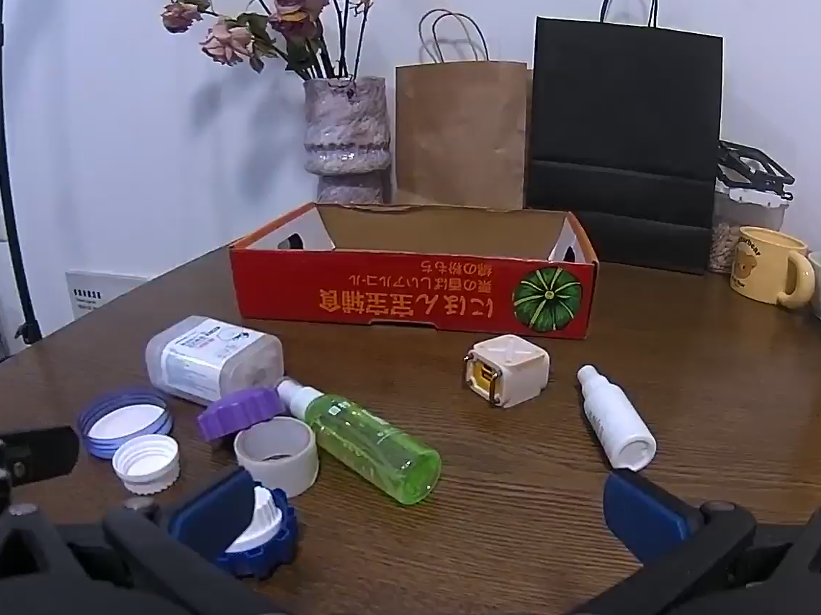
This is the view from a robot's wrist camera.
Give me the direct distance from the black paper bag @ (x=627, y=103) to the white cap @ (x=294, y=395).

559 millimeters

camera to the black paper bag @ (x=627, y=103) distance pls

607 millimeters

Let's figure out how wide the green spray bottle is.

32 millimeters

